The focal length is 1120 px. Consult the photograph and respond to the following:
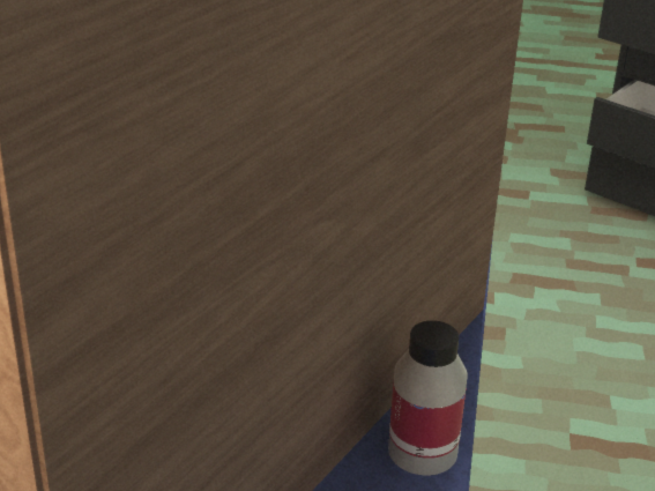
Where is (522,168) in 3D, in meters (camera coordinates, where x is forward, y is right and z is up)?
(2.604, 0.454, 0.180)

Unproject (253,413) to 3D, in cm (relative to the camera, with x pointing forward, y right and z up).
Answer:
(60.5, -4.0, -9.0)

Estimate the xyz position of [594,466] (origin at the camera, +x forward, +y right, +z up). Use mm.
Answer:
(1785, 424, -351)

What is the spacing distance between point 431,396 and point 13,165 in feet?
1.191

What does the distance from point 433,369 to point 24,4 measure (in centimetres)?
38.7

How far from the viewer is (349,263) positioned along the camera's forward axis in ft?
2.119

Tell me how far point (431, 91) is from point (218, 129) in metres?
0.209

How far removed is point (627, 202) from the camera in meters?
2.434

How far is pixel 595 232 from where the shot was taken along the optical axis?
237.4 centimetres

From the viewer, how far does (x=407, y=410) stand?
699 millimetres

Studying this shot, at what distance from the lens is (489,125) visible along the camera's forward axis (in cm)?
76.0

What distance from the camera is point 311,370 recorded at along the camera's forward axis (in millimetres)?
649

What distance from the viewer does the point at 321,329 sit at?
0.643m

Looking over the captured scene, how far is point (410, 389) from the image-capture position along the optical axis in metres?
0.690

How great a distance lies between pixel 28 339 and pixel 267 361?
0.629 feet

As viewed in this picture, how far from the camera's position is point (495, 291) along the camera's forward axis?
2181 millimetres
